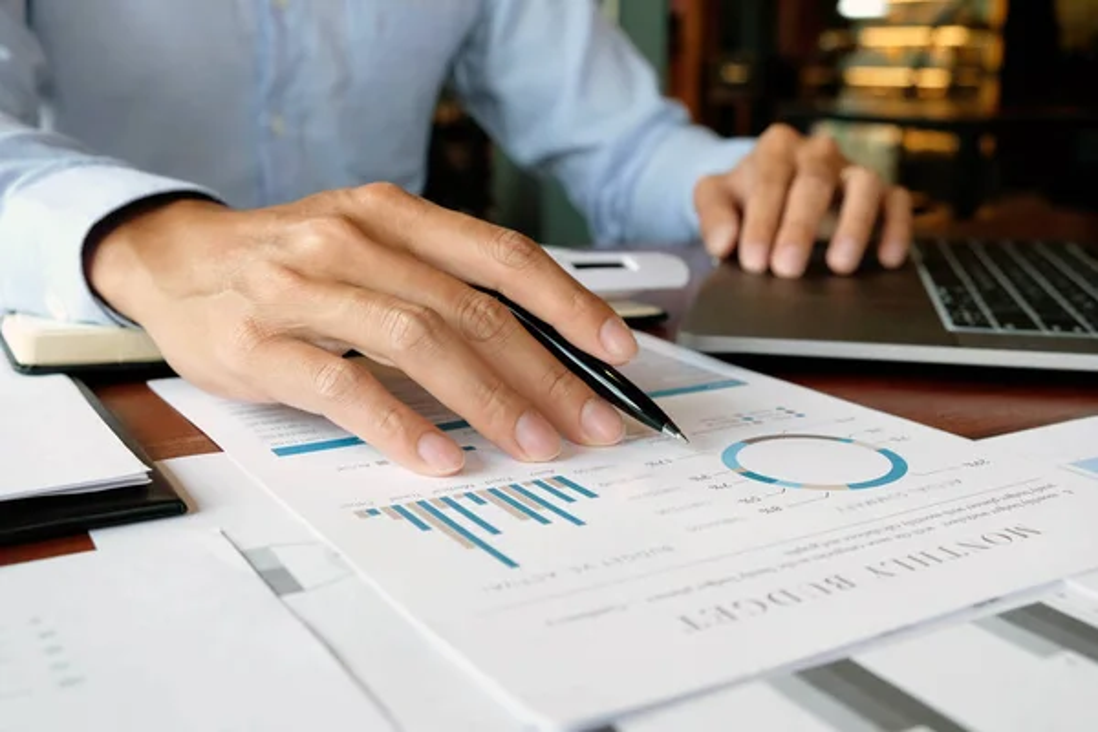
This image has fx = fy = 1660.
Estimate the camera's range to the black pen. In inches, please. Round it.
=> About 20 inches.
